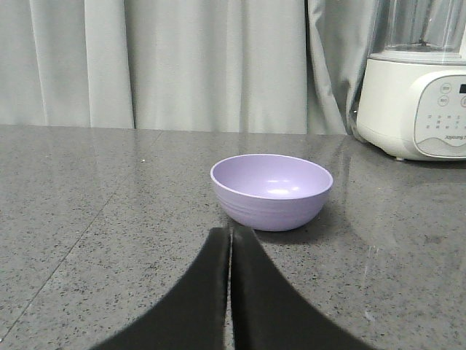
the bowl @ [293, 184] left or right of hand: right
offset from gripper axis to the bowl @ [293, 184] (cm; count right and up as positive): 8.0, -11.5
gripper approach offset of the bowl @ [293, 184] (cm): 30.7
